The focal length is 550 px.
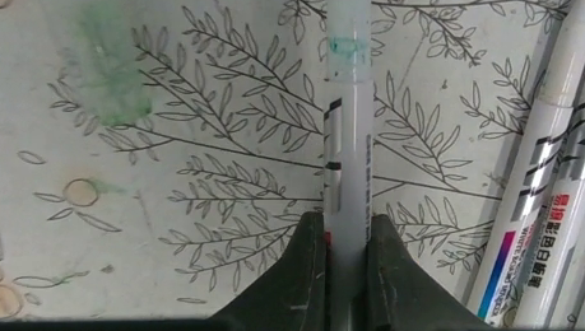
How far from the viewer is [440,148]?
14.5 cm

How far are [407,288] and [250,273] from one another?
7.4 centimetres

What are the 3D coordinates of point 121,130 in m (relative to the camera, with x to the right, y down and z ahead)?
(-0.042, -0.009, 0.143)

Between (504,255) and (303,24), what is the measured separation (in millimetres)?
82

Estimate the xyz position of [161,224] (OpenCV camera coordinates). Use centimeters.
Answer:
(-3.4, 1.6, 15.2)

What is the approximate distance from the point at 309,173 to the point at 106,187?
2.07 inches

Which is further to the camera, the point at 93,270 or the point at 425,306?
the point at 93,270

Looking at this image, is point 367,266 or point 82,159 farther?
point 82,159

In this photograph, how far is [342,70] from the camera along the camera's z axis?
0.129m

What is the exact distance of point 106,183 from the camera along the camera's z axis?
0.148m

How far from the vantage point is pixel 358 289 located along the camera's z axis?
0.127 metres

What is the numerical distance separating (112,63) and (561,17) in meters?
0.112

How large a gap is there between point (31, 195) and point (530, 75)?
0.437 ft

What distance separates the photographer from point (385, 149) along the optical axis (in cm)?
14.5

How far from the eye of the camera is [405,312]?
8.1 centimetres

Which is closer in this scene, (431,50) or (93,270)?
(431,50)

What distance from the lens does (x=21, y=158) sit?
0.145m

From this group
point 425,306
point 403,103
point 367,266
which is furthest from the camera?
point 403,103

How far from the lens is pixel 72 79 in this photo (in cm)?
13.8

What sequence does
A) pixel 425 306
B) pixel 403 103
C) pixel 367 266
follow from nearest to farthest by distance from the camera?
pixel 425 306, pixel 367 266, pixel 403 103

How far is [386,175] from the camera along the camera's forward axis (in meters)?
0.148

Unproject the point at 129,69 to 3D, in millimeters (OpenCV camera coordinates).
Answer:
(-39, -23, 137)

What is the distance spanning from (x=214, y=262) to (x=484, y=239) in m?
0.077
